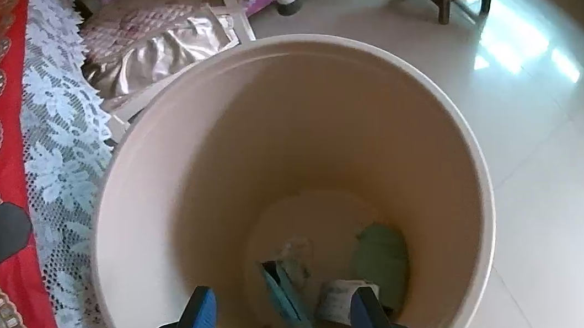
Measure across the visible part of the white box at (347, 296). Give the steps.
True size ≈ 4.6 cm
Edge pixels: (341, 323), (352, 280)
Size in pixels = sqrt((352 - 341)^2 + (323 - 280)^2) = 44 px
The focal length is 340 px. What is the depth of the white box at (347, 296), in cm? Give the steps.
Depth = focal length * true size / size in pixels = 340 * 4.6 / 44 = 35.5 cm
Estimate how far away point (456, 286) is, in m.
0.172
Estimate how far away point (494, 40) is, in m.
0.947
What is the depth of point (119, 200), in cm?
24.2
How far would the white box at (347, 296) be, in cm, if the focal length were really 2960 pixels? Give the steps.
Depth = focal length * true size / size in pixels = 2960 * 4.6 / 44 = 309.5 cm
